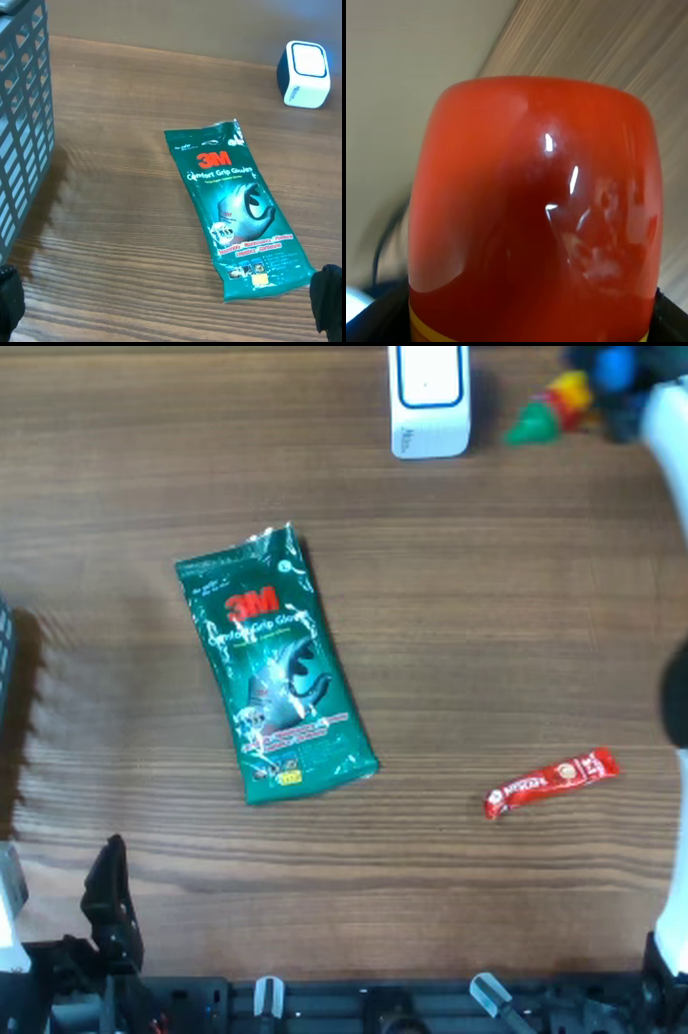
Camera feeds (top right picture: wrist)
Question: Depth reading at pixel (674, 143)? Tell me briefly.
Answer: The estimated depth of pixel (674, 143) from the camera is 211 mm.

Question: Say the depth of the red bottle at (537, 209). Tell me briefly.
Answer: In this image, the depth of the red bottle at (537, 209) is roughly 66 mm.

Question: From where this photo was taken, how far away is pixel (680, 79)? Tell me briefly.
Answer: Pixel (680, 79) lies at roughly 210 mm from the camera.

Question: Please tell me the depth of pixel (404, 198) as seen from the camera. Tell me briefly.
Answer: Pixel (404, 198) appears at a camera distance of 291 mm.

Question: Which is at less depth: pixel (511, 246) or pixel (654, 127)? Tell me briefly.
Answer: From the camera's viewpoint, the closer of pixel (511, 246) and pixel (654, 127) is pixel (511, 246).

